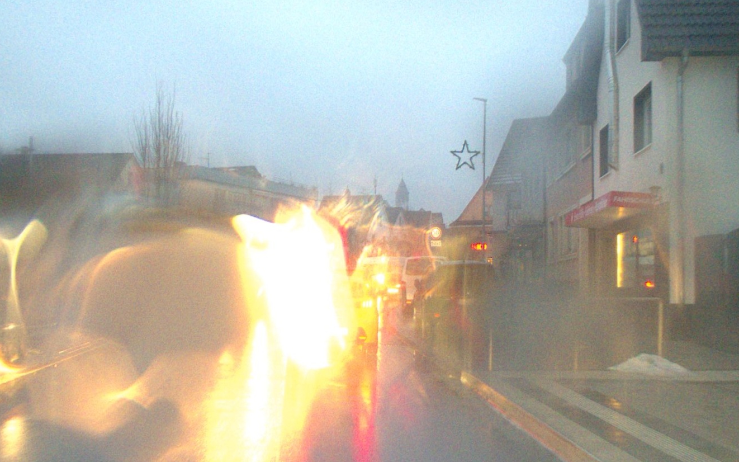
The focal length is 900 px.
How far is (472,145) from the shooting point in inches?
1530

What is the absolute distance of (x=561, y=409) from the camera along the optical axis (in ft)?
29.6

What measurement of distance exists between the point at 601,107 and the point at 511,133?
123 ft

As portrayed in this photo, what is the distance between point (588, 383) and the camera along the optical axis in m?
11.6

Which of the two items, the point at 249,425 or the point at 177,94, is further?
the point at 177,94

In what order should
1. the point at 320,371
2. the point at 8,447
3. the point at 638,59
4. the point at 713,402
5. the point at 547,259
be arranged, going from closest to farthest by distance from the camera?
the point at 8,447 → the point at 713,402 → the point at 320,371 → the point at 638,59 → the point at 547,259

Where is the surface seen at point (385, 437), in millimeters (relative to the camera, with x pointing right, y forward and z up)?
(148, 8333, -1832)

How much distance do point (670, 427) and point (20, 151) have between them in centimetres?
2517

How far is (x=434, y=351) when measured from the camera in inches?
700

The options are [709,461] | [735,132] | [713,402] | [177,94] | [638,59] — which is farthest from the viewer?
[177,94]

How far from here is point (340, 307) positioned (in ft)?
53.4

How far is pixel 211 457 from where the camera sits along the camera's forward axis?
7.21 m

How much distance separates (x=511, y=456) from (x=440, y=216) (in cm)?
4047

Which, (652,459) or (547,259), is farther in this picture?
(547,259)

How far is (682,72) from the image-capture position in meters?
18.3

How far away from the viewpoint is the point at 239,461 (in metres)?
7.25

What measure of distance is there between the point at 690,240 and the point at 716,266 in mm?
771

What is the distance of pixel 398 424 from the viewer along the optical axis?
9.07m

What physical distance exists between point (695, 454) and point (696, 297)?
38.3 ft

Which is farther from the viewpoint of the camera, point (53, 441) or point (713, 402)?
point (713, 402)

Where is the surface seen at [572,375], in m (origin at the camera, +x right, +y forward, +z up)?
(2.75, 12.20, -1.86)

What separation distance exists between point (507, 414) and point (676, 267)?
9.58m

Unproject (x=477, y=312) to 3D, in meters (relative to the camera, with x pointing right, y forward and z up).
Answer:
(2.35, 19.52, -1.69)
